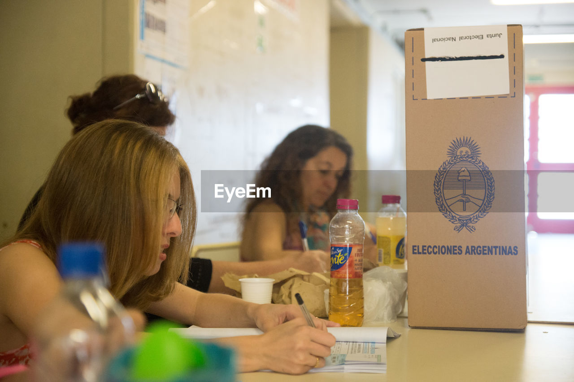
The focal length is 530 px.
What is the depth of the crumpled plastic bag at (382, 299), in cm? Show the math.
Edge pixels: (384, 265), (384, 325)
True size ~ 12.5 cm
Size in pixels = 325 - 265 = 60 px
Distance = focal length * true size / size in pixels = 530 * 12.5 / 60 = 110.4 cm
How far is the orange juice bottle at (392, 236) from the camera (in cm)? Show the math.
Edge pixels: (390, 195), (390, 267)
True size ~ 21.4 cm
Size in pixels = 267 - 195 = 72 px
Distance = focal length * true size / size in pixels = 530 * 21.4 / 72 = 157.5 cm
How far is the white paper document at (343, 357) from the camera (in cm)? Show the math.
Edge pixels: (182, 335), (400, 335)
True size ~ 36.2 cm
Size in pixels = 400 - 182 = 218 px
Distance = focal length * true size / size in pixels = 530 * 36.2 / 218 = 88.0 cm
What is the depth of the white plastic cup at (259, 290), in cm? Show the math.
Edge pixels: (238, 280), (274, 280)
True size ~ 7.8 cm
Size in pixels = 274 - 238 = 36 px
Distance = focal length * true size / size in pixels = 530 * 7.8 / 36 = 114.8 cm
